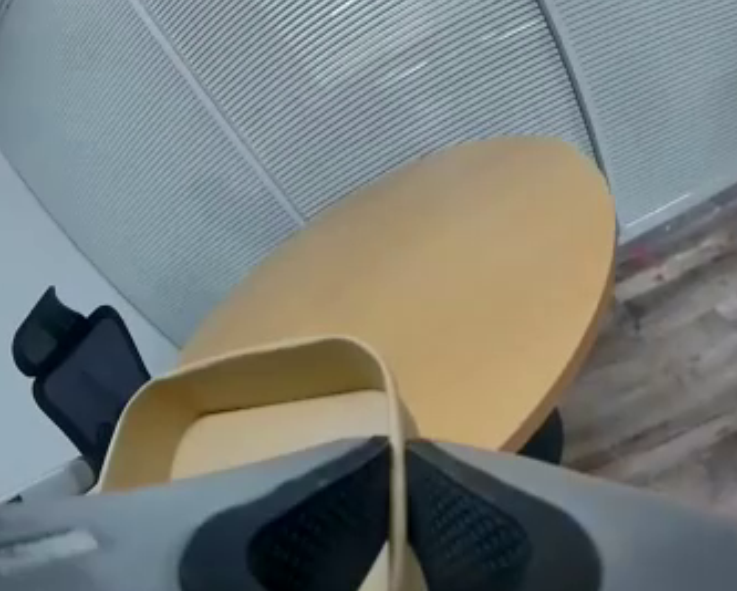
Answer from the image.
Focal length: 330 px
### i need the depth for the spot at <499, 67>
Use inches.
38.6 inches or so.

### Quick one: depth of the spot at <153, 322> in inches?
Its depth is about 71.7 inches.

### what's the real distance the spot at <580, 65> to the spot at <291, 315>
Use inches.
Roughly 51.0 inches.

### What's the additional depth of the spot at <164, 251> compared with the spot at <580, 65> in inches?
Looks like 23.7 inches.

